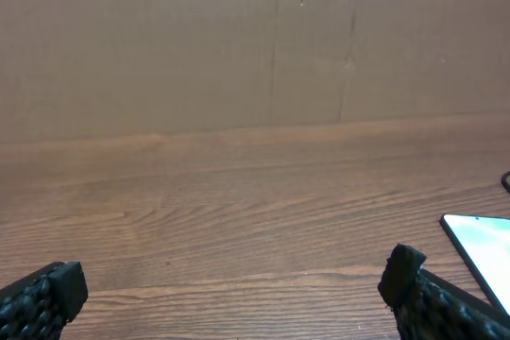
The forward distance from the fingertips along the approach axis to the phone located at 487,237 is 19.0 cm.
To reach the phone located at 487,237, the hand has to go right.
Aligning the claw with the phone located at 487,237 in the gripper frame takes 28.3 cm to the right and 13.4 cm down.
